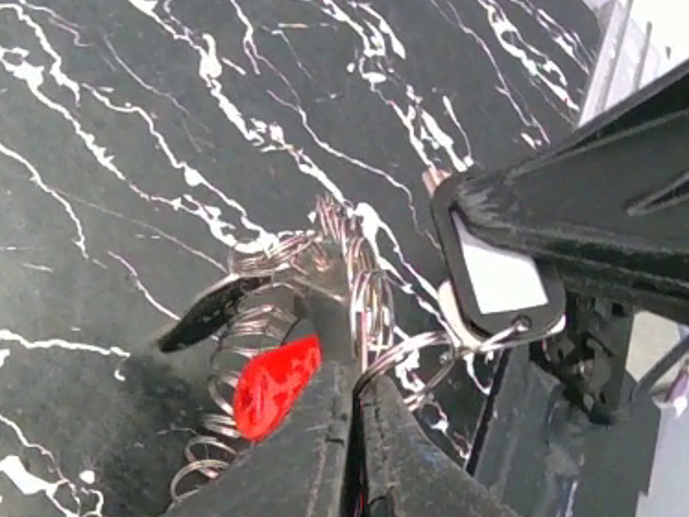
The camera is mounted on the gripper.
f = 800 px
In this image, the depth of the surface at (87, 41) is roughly 12 inches.
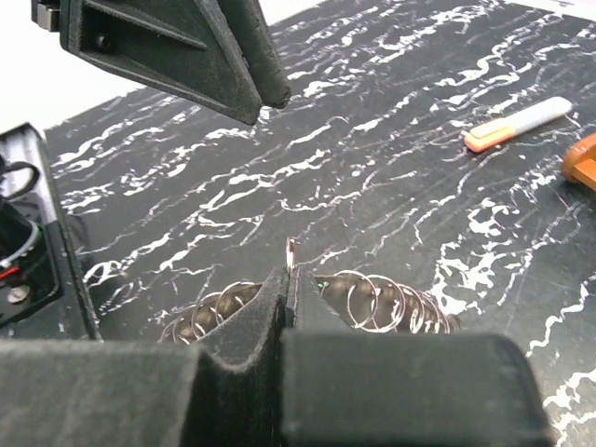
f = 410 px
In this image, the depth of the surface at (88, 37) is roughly 7 inches.
